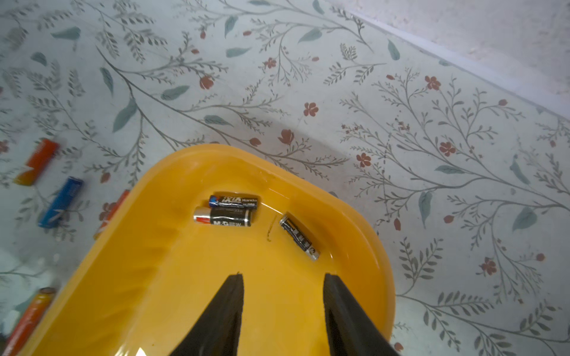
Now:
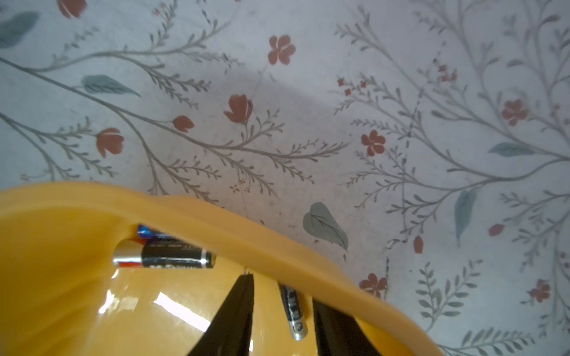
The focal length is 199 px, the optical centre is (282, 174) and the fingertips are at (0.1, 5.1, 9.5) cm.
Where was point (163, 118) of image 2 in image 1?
[244, 138]
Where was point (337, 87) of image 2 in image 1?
[341, 129]
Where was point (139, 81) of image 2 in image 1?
[234, 119]
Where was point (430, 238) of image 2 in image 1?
[404, 220]
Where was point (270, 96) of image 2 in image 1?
[304, 131]
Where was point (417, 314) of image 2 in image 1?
[402, 275]
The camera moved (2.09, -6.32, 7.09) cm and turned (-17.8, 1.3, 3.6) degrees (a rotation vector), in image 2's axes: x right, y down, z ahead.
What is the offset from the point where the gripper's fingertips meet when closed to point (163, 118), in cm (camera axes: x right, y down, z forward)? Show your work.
In image 1: (244, 138)
Lens distortion: small
With the camera's turn undone = (244, 138) rotated by (17.8, -1.3, -3.6) degrees = (230, 71)
Parallax in x = 230 - 163 = 67 px
Pixels from centre = 230 - 282 = -52 px
Depth = (focal length × move right - pixels from centre × move ahead) / parallax = (199 × 2.09 - (-52) × 7.09) / 67 = (415.91 - (-368.68)) / 67 = 784.59 / 67 = 11.7 cm
Right of the camera ≈ -7.0 cm
Down from the camera ≈ -3.1 cm
Offset = (right, down, depth) - fingertips = (-7.0, -3.1, 11.7) - (0.1, 5.1, 9.5) = (-7.1, -8.2, 2.2) cm
Would the fingertips close on that exact spot? no
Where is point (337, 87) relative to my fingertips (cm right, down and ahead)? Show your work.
In image 1: (341, 129)
Lens distortion: small
With the camera's turn undone = (341, 129) rotated by (17.8, -1.3, -3.6) degrees = (338, 53)
Parallax in y = 53 - 87 = -34 px
Pixels from centre = 53 - 174 = -121 px
Depth = (focal length × move down - pixels from centre × move ahead) / parallax = (199 × (-6.32) - (-121) × 7.09) / (-34) = (-1257.68 - (-857.89)) / (-34) = -399.79 / (-34) = 11.8 cm
Right of the camera ≈ 3.2 cm
Down from the camera ≈ -4.8 cm
Offset = (right, down, depth) - fingertips = (3.2, -4.8, 11.8) - (0.1, 5.1, 9.5) = (3.1, -9.9, 2.3) cm
Would the fingertips close on that exact spot? no
